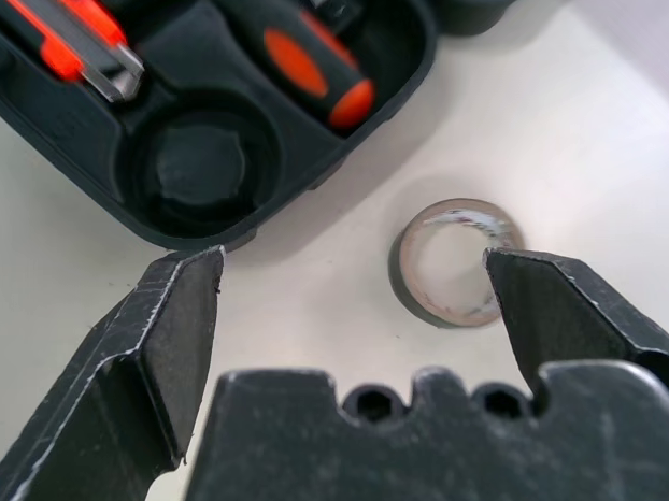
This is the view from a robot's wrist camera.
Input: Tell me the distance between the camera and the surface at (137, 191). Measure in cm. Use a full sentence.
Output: The surface at (137, 191) lies at roughly 14.2 cm from the camera.
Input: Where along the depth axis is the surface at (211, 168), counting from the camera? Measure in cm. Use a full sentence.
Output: The range from the camera to the surface at (211, 168) is 14.9 cm.
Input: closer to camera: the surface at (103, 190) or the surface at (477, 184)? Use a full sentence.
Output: Out of the surface at (103, 190) and the surface at (477, 184), closest to the camera is the surface at (103, 190).
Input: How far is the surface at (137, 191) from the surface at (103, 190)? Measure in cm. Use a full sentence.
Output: Taking depth into account, the surface at (137, 191) and the surface at (103, 190) are 1.0 cm apart.
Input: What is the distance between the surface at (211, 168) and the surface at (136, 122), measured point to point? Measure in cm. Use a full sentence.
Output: As the crow flies, the surface at (211, 168) to the surface at (136, 122) is 3.3 cm.
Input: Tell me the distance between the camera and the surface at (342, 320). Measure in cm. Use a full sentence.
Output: From where the picture was taken, the surface at (342, 320) is about 15.9 cm away.
